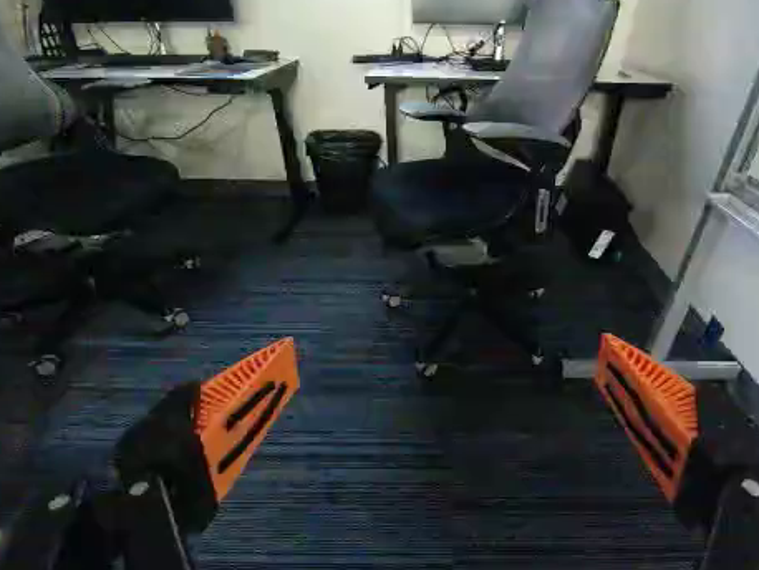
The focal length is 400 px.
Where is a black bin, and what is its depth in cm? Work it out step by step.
Location: (343, 158)
Opposite edges: (343, 131), (343, 212)
Apparent span = 212 − 131 = 81 px
Real span ≈ 42.6 cm
Distance = focal length × real span / apparent span = 400 × 42.6 / 81 = 210.4 cm
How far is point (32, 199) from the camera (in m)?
1.131
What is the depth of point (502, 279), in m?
1.612
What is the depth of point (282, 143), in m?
2.004
